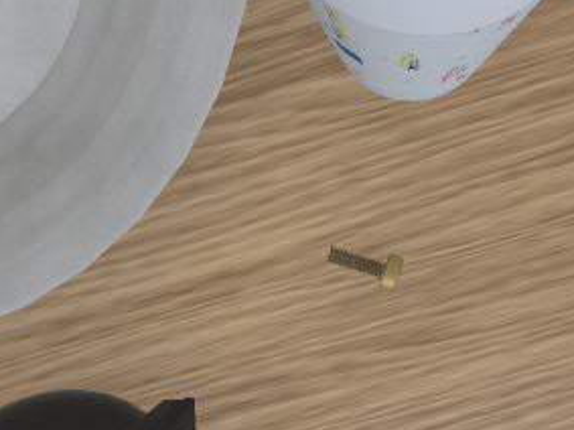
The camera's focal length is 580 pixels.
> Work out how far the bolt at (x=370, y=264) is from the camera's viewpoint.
Approximately 0.172 metres
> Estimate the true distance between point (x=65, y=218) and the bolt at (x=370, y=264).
Approximately 0.088 metres
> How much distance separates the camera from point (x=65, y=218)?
Approximately 0.177 metres
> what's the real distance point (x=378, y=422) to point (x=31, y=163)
Approximately 0.133 metres
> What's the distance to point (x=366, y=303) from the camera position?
Approximately 0.181 metres
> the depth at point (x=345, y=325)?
Approximately 0.183 metres
